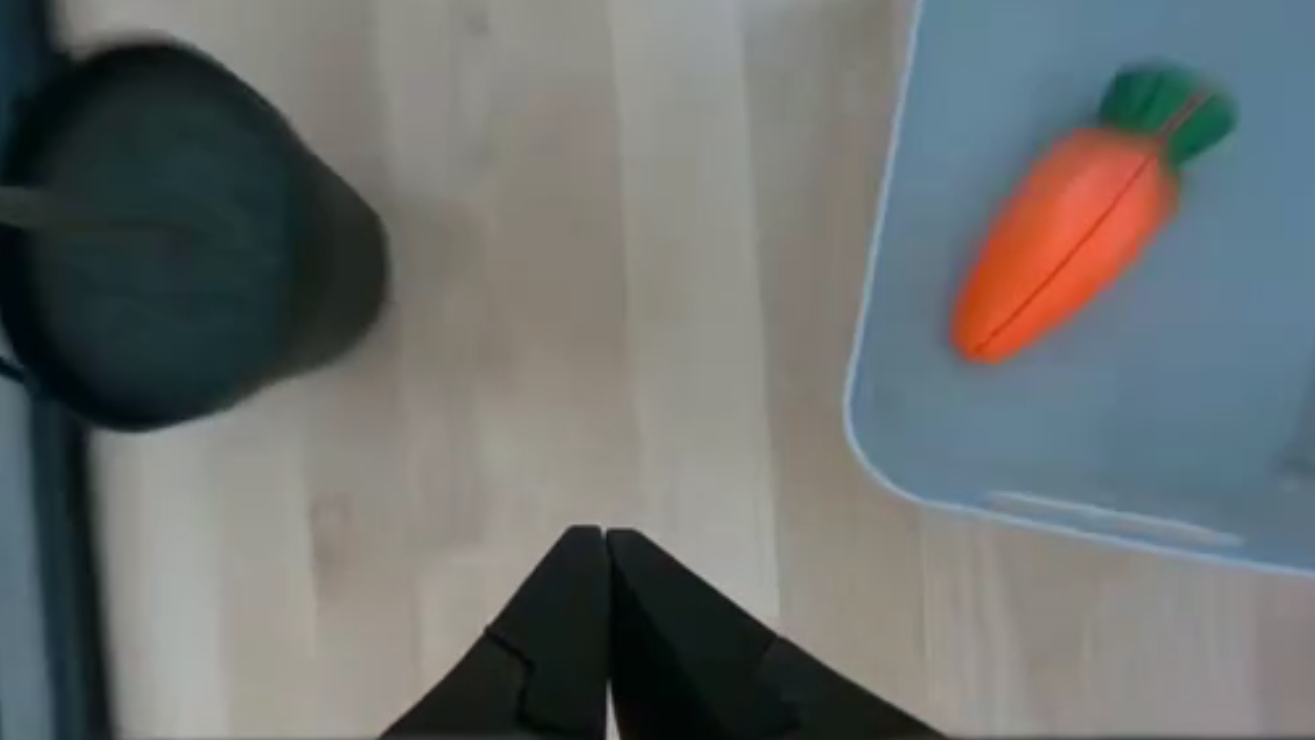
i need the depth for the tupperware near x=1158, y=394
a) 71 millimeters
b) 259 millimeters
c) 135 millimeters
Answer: b)
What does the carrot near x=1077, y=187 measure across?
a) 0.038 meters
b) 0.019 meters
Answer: a)
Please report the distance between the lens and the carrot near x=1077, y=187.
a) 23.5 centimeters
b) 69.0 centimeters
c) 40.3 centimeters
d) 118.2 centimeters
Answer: a)
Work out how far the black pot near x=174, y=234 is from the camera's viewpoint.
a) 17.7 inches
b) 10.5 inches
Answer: b)
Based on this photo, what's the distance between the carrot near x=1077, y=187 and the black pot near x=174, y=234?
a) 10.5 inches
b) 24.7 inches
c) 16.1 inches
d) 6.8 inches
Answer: a)
